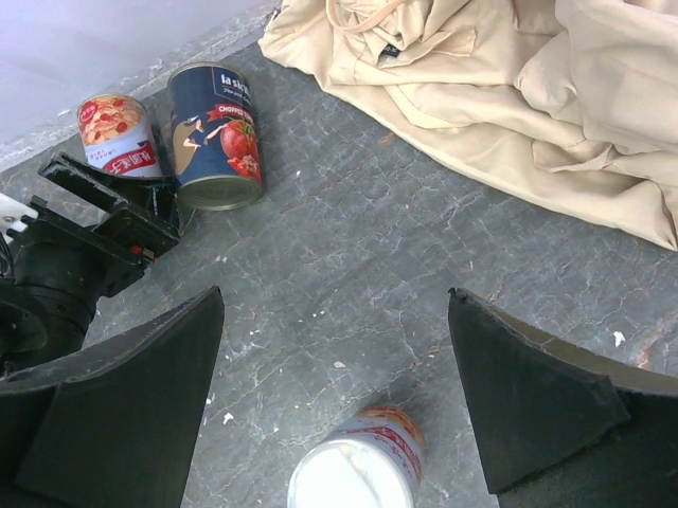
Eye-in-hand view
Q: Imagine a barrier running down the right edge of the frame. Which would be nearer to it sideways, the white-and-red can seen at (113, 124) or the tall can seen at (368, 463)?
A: the tall can
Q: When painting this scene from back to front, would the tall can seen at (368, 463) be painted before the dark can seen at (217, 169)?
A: no
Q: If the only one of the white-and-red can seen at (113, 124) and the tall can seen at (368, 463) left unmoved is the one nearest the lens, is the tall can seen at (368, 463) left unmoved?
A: yes
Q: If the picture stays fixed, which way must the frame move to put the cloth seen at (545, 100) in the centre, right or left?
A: right
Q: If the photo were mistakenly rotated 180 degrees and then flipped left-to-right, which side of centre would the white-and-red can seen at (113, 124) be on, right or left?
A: left
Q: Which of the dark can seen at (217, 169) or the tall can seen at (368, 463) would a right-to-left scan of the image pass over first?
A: the tall can
